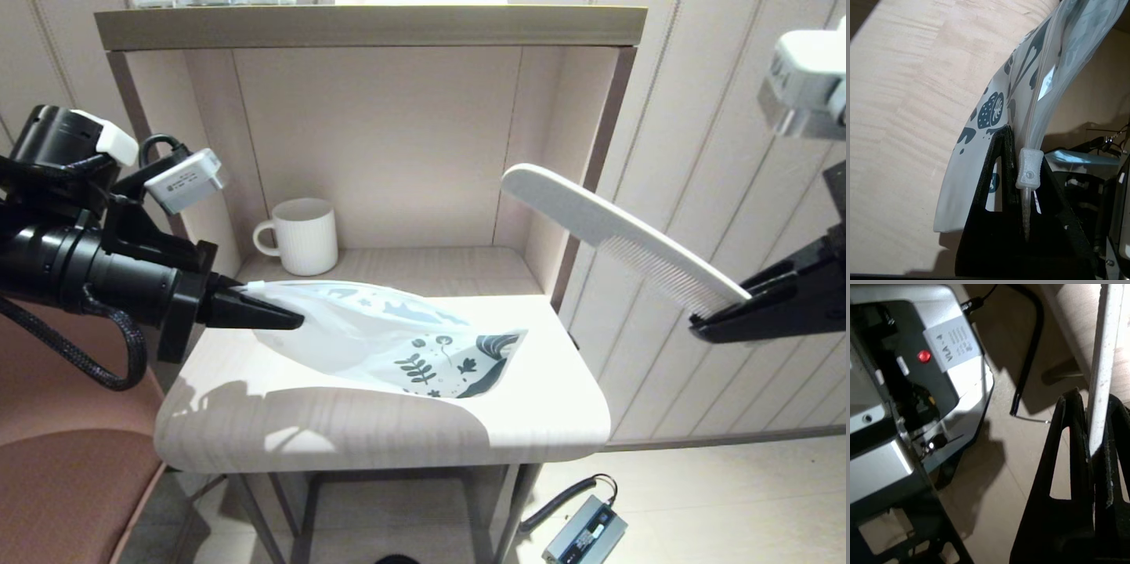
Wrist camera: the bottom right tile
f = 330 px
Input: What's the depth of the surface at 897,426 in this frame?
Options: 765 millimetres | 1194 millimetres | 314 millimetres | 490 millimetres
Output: 490 millimetres
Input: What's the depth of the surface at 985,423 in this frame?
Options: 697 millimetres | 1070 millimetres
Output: 1070 millimetres
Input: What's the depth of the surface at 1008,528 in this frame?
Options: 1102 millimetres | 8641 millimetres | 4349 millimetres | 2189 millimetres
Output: 1102 millimetres
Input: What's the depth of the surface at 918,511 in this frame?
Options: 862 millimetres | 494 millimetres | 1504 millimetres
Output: 494 millimetres
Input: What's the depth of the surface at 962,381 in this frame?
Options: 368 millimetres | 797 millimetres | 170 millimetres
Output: 797 millimetres
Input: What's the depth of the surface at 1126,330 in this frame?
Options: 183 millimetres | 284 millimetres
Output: 284 millimetres
